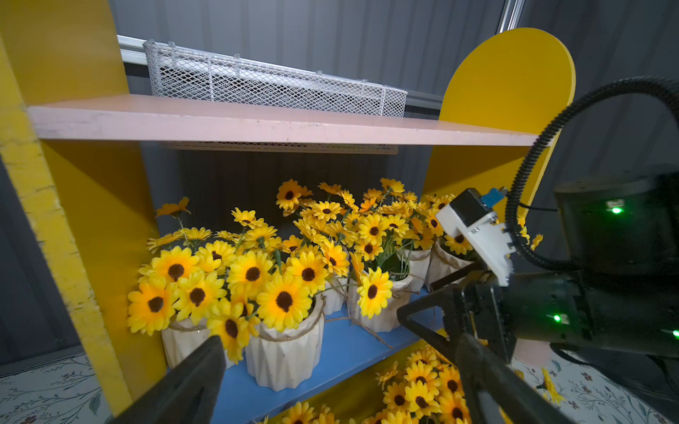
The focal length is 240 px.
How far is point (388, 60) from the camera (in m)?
0.525
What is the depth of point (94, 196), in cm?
14.4
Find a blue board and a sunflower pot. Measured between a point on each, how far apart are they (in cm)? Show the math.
Blue board: at (350, 349), depth ≈ 31.2 cm
Sunflower pot: at (281, 355), depth ≈ 24.0 cm
Offset across the image ≈ 8.0 cm
Depth offset = 31.2 - 24.0 = 7.2 cm
Straight-line distance = √(offset across the image² + depth offset²) = √(8.0² + 7.2²) = 10.8 cm
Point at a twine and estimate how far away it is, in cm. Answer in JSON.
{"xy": [267, 339], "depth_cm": 23.7}
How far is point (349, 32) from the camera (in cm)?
46.5
